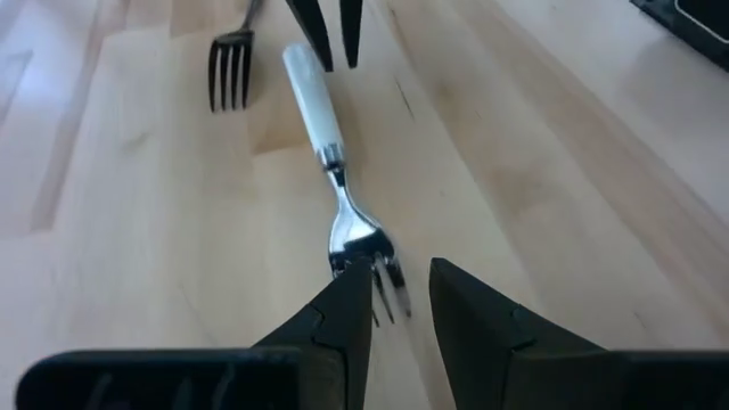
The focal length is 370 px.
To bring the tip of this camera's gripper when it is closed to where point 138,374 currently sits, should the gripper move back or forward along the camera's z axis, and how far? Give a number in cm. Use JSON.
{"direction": "back", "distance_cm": 7.5}

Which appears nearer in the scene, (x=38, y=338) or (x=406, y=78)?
(x=38, y=338)

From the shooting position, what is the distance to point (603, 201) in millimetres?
143

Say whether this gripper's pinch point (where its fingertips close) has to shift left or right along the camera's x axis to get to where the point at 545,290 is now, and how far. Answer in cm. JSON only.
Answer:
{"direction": "right", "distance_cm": 5.0}

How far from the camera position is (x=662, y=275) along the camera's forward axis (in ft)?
0.41

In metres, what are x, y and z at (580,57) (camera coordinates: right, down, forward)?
(0.112, -0.080, 0.193)

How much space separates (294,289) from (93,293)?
0.252 ft

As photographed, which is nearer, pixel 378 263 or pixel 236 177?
pixel 378 263

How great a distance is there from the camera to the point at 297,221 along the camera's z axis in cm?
14.8

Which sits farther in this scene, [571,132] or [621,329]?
[571,132]

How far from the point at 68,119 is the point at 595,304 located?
0.26 metres

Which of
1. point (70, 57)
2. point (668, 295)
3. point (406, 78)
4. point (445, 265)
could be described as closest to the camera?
point (445, 265)

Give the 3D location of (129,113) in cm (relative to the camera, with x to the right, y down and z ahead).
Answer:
(-12.7, -5.1, 19.5)

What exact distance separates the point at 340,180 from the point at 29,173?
0.499ft

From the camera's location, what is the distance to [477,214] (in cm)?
14.4

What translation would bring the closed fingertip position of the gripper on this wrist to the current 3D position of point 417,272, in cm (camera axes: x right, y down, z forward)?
(0.8, 0.4, 2.2)

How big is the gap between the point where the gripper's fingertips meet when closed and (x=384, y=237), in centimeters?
3.0

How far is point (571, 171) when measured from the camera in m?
0.15

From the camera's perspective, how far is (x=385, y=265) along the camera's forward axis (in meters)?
0.13

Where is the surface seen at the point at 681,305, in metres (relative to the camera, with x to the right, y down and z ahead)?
(0.102, 0.032, 0.119)

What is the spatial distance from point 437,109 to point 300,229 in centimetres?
8.9

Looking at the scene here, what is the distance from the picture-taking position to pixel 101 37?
242mm

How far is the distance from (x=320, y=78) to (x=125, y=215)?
0.11 meters

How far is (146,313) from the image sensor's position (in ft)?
0.43

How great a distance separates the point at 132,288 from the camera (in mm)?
137

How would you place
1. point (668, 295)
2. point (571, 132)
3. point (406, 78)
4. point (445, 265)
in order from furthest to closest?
point (406, 78) > point (571, 132) > point (668, 295) > point (445, 265)

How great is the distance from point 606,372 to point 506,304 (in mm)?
36
